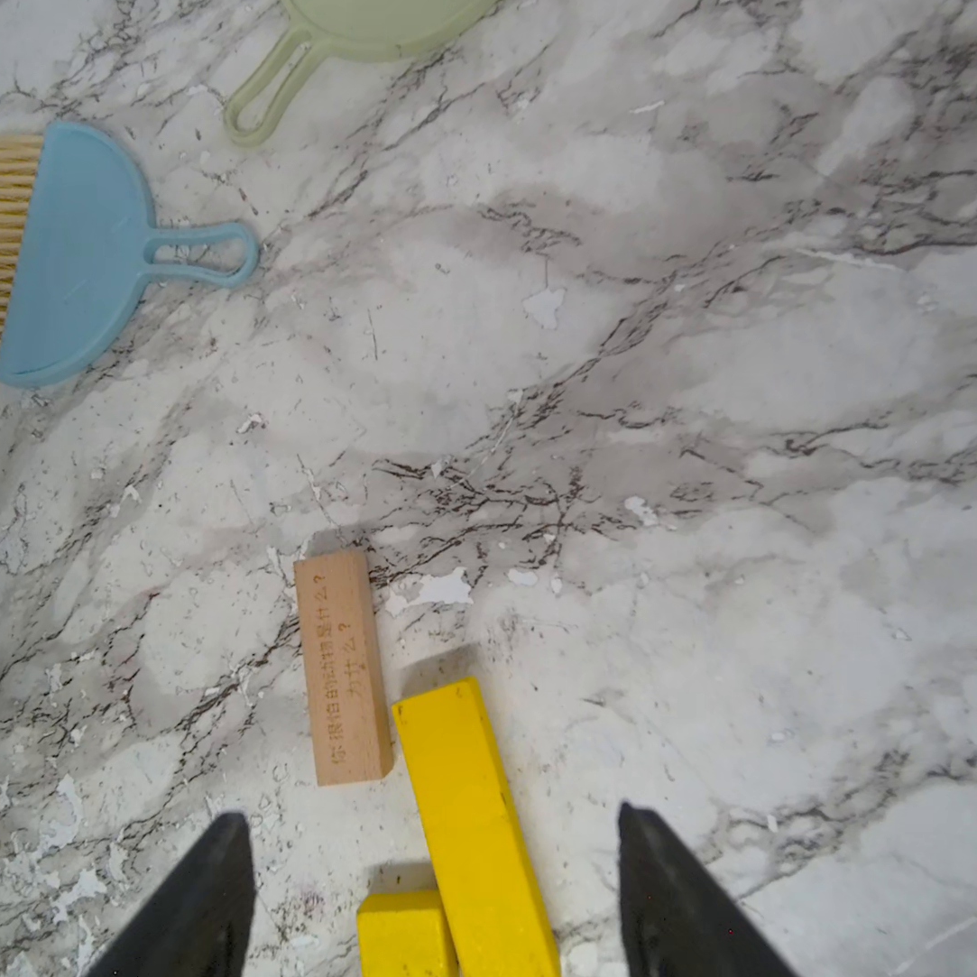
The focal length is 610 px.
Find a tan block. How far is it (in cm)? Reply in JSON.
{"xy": [345, 665], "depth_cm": 21.8}
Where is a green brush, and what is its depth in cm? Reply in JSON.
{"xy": [373, 13], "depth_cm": 26.2}
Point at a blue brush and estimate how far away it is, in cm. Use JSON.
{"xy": [62, 248], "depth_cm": 28.1}
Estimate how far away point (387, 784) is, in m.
0.22
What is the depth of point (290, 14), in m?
0.27
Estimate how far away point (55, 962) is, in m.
0.24
